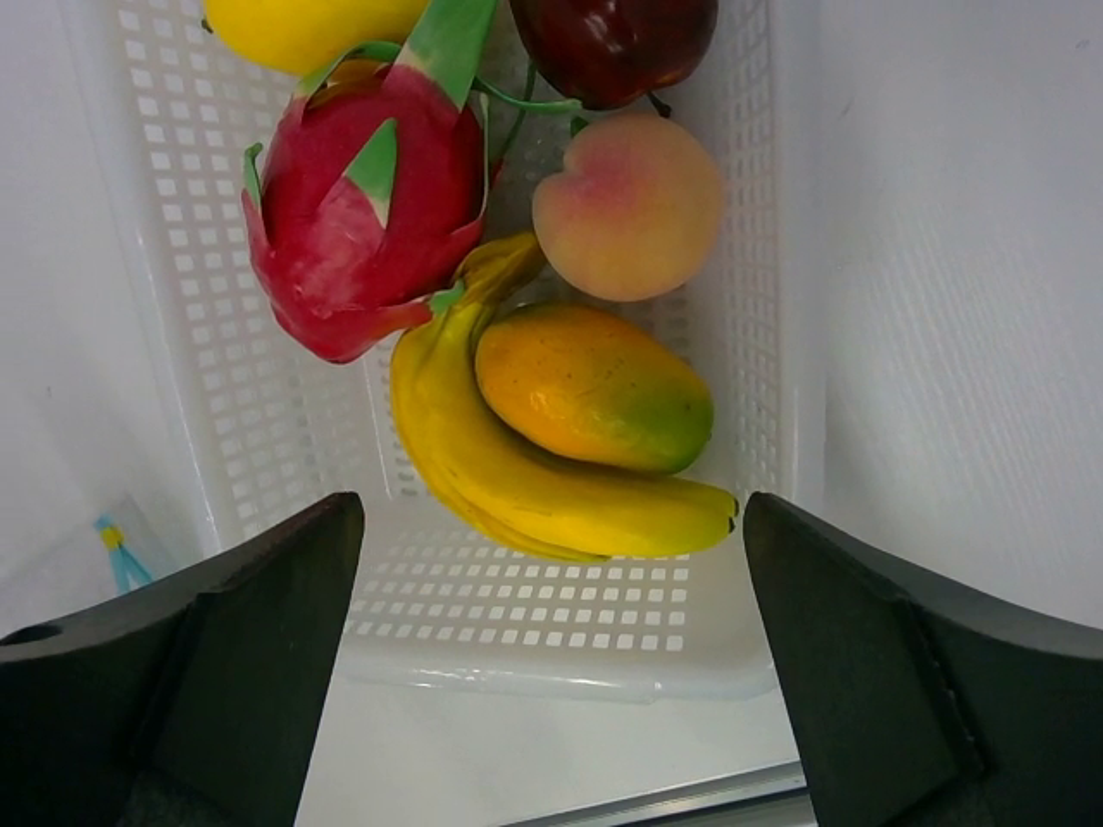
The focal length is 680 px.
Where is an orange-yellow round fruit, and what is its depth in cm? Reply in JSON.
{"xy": [573, 374], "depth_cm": 27.7}
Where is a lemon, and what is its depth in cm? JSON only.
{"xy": [288, 35], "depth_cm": 27.0}
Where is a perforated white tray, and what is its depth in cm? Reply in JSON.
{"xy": [281, 429], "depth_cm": 33.1}
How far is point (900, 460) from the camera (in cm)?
32.2
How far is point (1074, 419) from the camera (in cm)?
29.9
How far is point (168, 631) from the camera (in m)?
0.078
